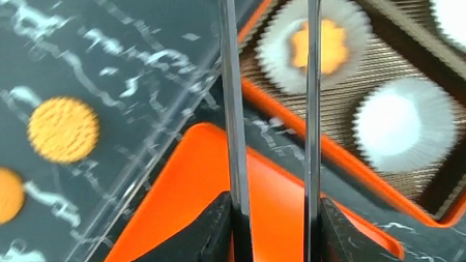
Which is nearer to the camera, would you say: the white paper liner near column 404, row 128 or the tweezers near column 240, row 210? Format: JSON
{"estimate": "tweezers"}
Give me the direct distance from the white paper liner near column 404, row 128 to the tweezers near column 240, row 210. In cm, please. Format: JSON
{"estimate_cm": 21.3}
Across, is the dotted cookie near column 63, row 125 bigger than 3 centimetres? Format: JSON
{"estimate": true}
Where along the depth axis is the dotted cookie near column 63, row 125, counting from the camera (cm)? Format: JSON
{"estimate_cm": 29.5}
